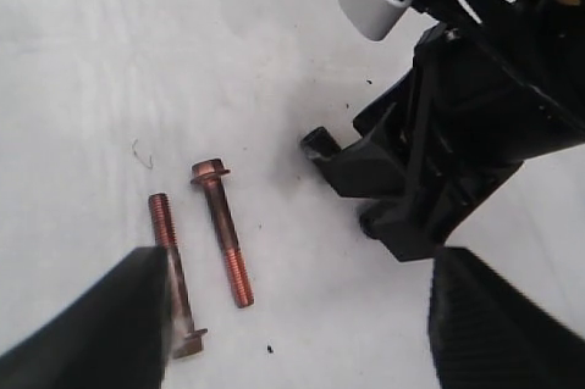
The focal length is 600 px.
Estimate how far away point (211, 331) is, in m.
0.29
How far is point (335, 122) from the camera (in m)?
0.37
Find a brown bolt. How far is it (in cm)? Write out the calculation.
Position in the image: (209, 171)
Edge pixels: (207, 161), (235, 301)
Size in pixels = √((235 − 207)² + (301 − 161)²) = 143 px
True size ≈ 7.1 cm
Depth = focal length × true size ÷ size in pixels = 600 × 7.1 ÷ 143 = 29.8 cm
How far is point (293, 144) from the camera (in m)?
0.35
